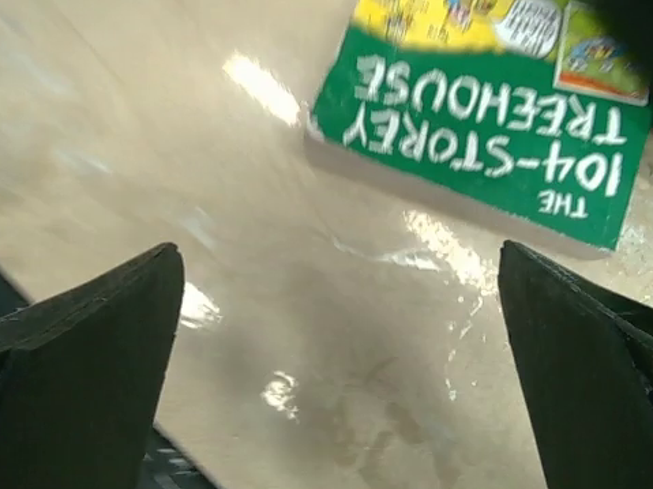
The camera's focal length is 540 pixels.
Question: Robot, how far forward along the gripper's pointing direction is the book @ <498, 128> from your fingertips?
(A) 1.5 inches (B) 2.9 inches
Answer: (B) 2.9 inches

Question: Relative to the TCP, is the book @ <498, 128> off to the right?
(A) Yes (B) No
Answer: (A) Yes

